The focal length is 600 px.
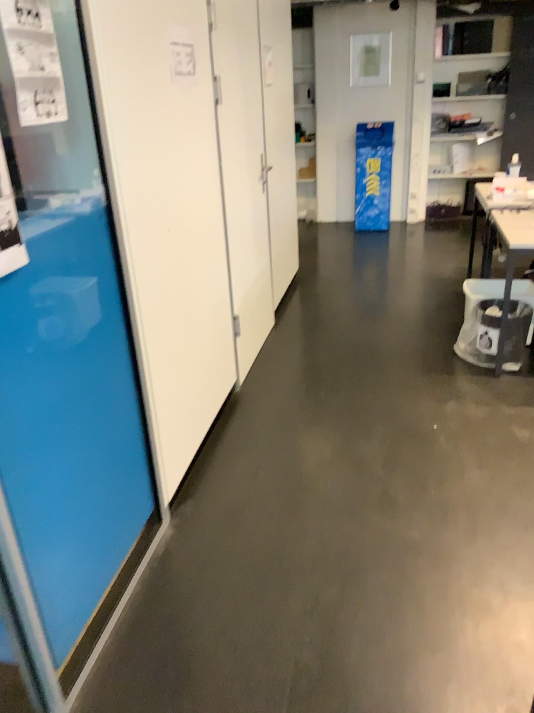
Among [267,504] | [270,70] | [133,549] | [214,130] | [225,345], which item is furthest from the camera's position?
[270,70]

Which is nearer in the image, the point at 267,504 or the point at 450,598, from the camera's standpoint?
the point at 450,598

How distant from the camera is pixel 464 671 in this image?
64.6 inches

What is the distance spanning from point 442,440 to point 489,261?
1.51 m

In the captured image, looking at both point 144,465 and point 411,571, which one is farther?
point 144,465

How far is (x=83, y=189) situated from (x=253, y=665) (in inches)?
57.6

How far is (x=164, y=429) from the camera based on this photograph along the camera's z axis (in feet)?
7.16

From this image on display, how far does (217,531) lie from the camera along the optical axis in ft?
7.25

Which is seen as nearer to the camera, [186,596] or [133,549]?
[186,596]

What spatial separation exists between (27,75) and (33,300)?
512 mm

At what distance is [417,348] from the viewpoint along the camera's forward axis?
141 inches

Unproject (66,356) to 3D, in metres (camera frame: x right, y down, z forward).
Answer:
(-0.53, 0.02, 1.60)

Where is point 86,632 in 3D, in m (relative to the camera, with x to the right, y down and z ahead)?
(-0.53, 0.83, 1.74)

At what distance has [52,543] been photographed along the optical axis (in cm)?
156

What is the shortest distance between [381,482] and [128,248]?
4.48 ft

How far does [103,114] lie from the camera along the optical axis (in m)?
1.75

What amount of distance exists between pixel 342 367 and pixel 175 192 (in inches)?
61.5

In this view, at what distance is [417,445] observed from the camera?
2.65 metres

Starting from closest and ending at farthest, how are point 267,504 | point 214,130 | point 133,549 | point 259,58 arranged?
point 133,549
point 267,504
point 214,130
point 259,58

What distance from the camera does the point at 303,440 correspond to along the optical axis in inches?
108

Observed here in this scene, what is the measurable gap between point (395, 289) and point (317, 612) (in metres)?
3.15

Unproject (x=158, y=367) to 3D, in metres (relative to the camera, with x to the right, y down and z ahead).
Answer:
(-0.38, 0.07, 2.12)

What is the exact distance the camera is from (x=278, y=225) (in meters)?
4.16
